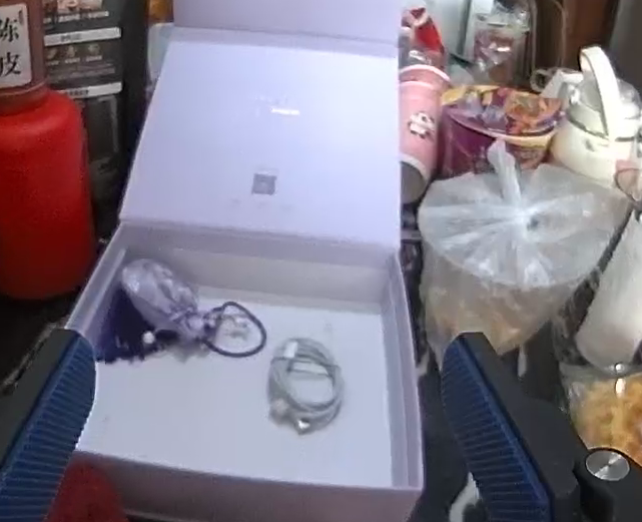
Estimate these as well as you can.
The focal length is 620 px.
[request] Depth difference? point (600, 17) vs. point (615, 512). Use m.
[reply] 3.458 meters
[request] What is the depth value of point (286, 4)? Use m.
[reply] 0.551 meters
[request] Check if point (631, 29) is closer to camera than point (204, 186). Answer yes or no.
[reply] No
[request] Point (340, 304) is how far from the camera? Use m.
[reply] 0.509 meters
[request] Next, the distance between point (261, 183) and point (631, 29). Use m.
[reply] 3.637 meters
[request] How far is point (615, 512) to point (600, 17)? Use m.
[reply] 4.210 meters
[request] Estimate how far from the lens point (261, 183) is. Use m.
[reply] 0.496 meters
